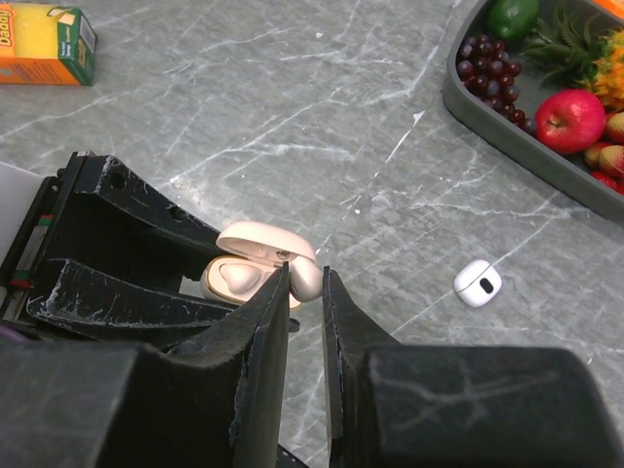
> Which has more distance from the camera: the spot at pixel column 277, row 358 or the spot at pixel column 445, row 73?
The spot at pixel column 445, row 73
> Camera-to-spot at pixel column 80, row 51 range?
43.2 cm
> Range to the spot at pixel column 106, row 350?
3.4 cm
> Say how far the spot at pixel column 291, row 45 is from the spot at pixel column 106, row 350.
54.6 cm
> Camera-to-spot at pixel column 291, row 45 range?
51.3 cm
